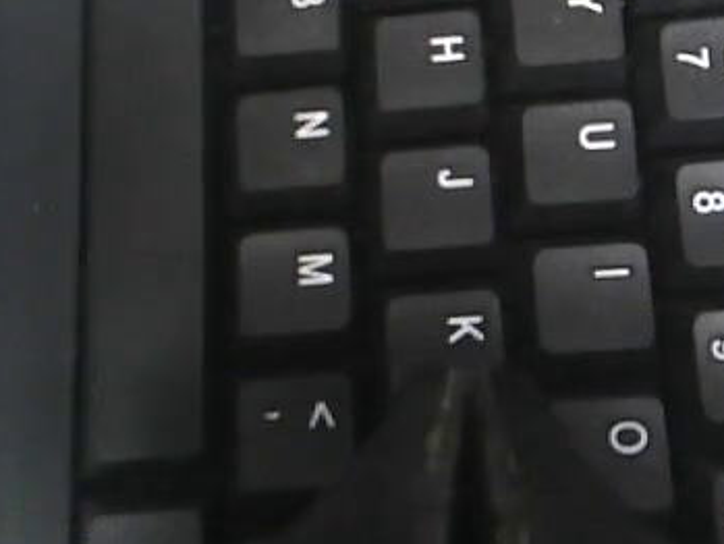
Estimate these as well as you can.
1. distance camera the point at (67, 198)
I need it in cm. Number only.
14.6
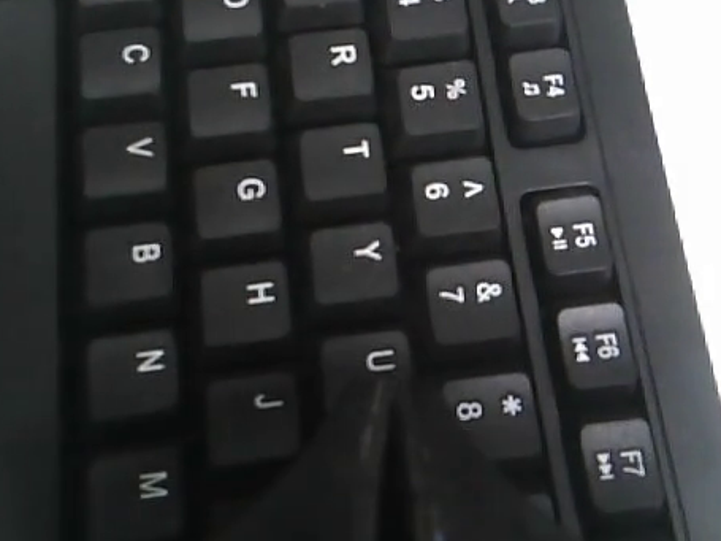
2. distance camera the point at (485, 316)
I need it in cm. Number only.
13.1
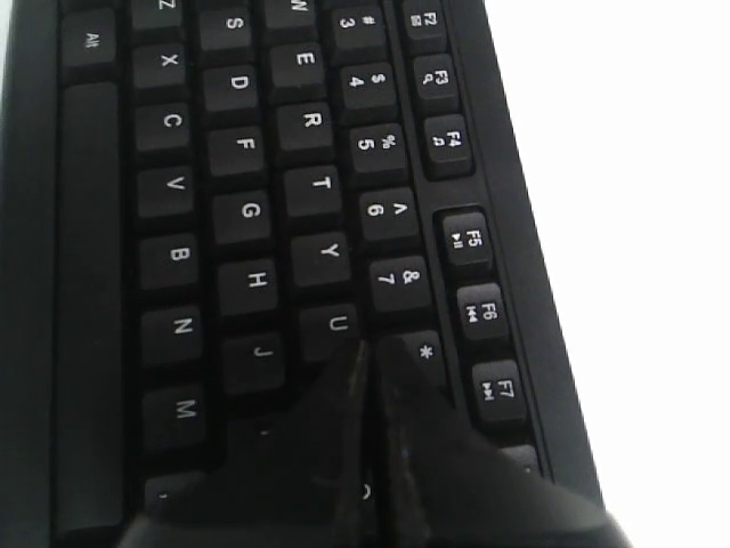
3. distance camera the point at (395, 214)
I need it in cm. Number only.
14.8
